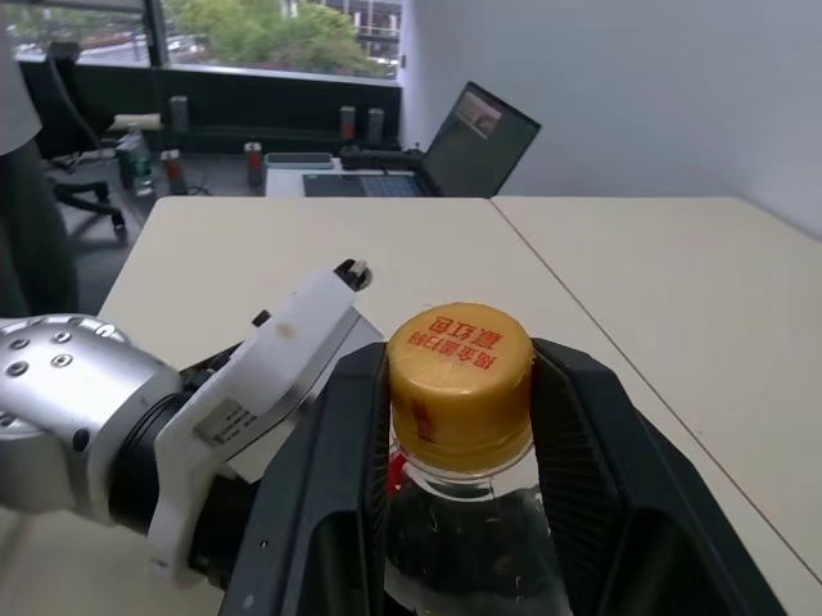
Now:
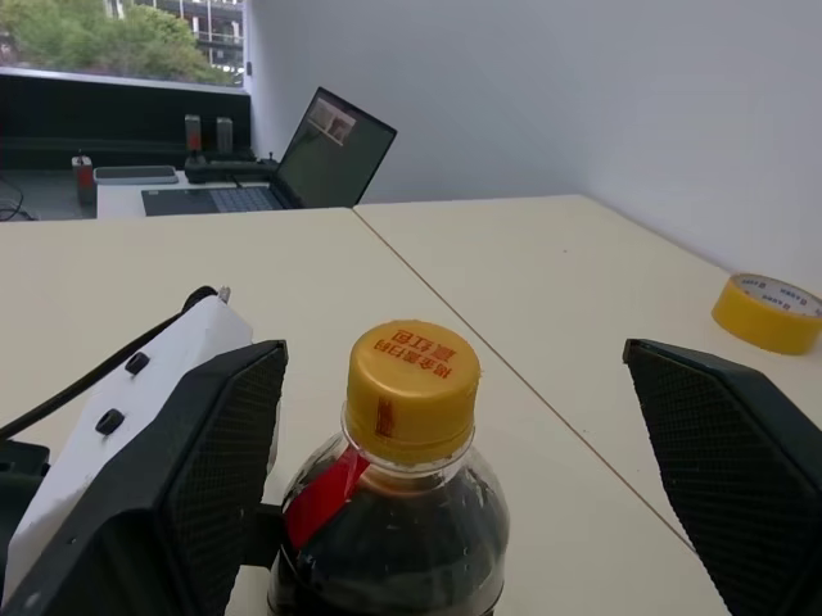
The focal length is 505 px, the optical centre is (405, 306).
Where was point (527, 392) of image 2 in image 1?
[648, 392]
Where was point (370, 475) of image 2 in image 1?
moved
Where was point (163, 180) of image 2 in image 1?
[321, 166]
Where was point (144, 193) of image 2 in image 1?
[305, 176]
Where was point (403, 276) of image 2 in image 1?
[534, 268]
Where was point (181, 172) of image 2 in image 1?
[337, 159]
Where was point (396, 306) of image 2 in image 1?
[524, 295]
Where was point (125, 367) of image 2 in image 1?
moved
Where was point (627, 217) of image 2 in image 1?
[795, 224]
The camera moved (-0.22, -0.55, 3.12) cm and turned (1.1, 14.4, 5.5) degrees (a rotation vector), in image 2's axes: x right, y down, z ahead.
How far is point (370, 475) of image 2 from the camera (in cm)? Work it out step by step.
Same point in image 1: it moved, so can't triangulate
Depth ~ 11.1 cm
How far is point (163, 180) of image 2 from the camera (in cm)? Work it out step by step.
Same point in image 1: (321, 166)
Lens distortion: small
With the camera's turn undone = (321, 166) rotated by (-1.1, -14.4, -5.5) degrees = (169, 181)
Parallax in x = 169 - 163 = 6 px, too small to triangulate
Depth ~ 89.7 cm
